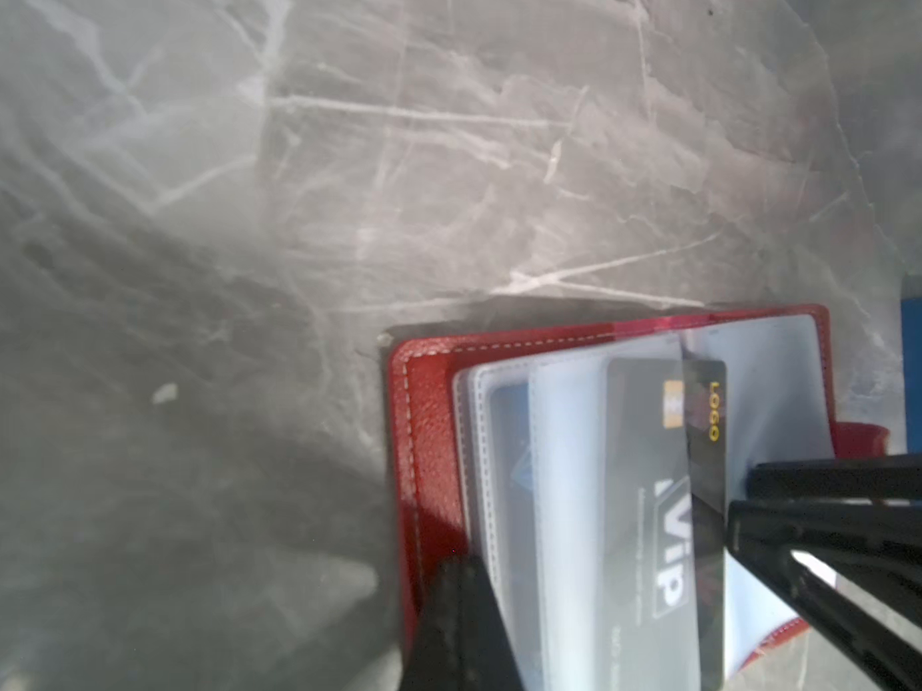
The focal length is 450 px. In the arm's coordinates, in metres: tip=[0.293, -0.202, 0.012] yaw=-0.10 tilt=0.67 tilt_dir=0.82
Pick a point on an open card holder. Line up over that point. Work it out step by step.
Open card holder: pixel (431, 451)
Where the gripper would land: (462, 584)
Error right in the picture ≈ -0.008 m
Error up in the picture ≈ 0.027 m
Picture right, in the arm's axes = (cos(yaw), sin(yaw)) = (cos(-0.10), sin(-0.10)) = (0.995, -0.100)
Picture up, in the arm's axes = (-sin(yaw), cos(yaw)) = (0.100, 0.995)
Move = error right × picture right + error up × picture up = -0.008 × (0.995, -0.100) + 0.027 × (0.100, 0.995) = (-0.005, 0.028) m
Target = tip + move = (0.293, -0.202) + (-0.005, 0.028) = (0.288, -0.174) m
Length of the move = √((-0.005)² + 0.028²) = 0.028 m
Lined up already (within 0.02 m)? 0.028 ≥ 0.02, so no
